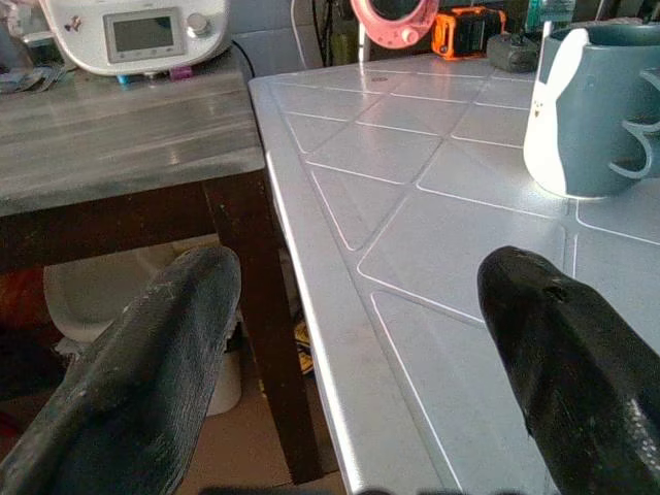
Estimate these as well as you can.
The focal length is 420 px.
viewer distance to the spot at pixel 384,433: 0.15m.
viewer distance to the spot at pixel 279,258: 0.47m.
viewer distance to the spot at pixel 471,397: 0.16m.
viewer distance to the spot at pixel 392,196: 0.29m.
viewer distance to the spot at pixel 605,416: 0.06m.
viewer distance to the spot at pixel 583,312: 0.07m.
